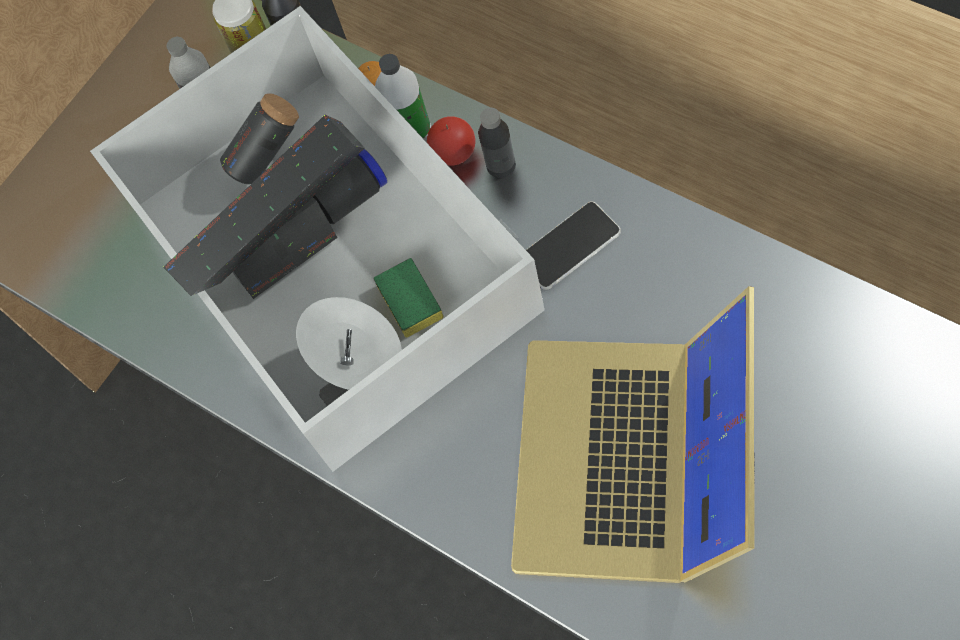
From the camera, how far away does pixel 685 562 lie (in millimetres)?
1741

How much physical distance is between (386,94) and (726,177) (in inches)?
32.86

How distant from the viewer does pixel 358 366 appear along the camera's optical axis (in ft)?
6.129

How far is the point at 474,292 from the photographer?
6.500 feet

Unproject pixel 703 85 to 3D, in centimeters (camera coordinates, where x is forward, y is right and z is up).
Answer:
(229.7, 39.9, 41.8)

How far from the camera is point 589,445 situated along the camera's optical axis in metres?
1.845

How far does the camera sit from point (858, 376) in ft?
6.060

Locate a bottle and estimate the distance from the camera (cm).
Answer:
[403,93], 197.9 cm

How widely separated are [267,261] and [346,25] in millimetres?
1099

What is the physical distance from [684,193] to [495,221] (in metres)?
0.945

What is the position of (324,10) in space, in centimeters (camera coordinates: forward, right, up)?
(305.6, -36.9, 73.5)

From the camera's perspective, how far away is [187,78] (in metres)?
2.071

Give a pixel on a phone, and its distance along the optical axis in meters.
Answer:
[572,243], 1.987 meters

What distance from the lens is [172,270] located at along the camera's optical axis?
5.671 feet

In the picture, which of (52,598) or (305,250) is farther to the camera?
(52,598)

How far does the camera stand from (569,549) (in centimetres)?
178.7

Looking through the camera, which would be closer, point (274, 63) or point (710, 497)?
point (710, 497)

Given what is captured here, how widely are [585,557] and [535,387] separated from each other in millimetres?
264

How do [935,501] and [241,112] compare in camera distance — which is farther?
[241,112]
